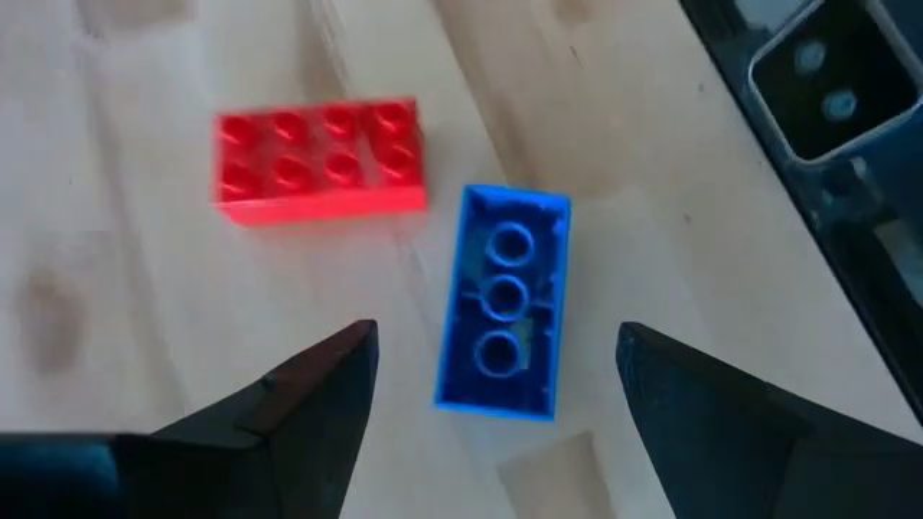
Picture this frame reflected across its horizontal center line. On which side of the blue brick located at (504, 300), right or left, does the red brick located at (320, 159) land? Left.
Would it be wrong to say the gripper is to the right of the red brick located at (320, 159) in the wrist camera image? No.
